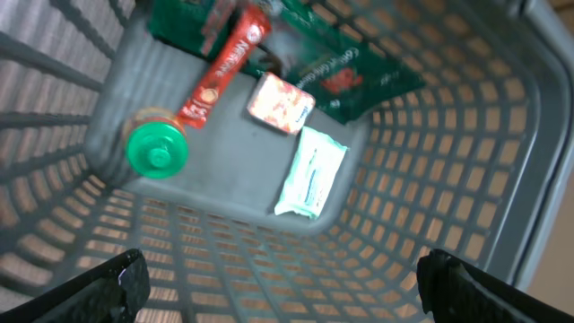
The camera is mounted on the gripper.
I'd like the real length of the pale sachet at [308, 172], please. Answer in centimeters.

around 11.9 cm

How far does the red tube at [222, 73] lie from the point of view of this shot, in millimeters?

Roughly 309 mm from the viewpoint.

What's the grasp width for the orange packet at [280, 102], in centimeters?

7.5 cm, roughly.

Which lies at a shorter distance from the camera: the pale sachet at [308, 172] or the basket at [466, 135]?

Pretty sure it's the basket.

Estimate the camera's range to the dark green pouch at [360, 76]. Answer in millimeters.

The dark green pouch at [360, 76] sits about 341 mm away.

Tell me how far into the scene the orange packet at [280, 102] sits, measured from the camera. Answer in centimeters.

Maybe 36.1 cm.

